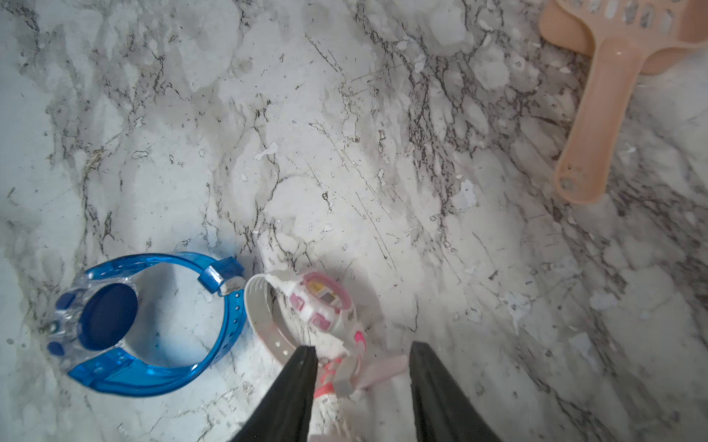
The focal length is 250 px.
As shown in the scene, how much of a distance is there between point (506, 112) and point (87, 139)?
275 mm

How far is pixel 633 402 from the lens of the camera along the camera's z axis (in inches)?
4.51

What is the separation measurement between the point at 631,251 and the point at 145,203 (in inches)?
10.93

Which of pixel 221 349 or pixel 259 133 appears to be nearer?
pixel 221 349

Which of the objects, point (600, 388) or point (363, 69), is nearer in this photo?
point (600, 388)

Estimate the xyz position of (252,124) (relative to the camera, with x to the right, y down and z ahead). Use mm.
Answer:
(-67, -58, 161)

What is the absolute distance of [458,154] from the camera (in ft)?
0.483

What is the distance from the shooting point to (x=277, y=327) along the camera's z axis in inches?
5.23

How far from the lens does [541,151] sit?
0.144 metres

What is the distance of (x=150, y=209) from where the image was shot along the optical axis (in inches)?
6.04

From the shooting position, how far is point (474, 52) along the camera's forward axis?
6.36 inches

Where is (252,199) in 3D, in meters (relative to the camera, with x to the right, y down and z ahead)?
(-0.062, -0.011, 0.150)

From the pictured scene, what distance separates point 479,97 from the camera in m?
0.154

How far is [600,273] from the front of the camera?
5.03 inches

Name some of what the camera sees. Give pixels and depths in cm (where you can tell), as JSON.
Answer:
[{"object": "blue watch", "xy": [114, 325], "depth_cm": 12.4}, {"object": "pink-and-white watch", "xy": [325, 302]}]

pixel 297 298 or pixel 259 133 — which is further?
pixel 259 133

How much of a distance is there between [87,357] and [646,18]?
13.78 inches

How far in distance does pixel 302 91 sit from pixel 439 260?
0.132 meters
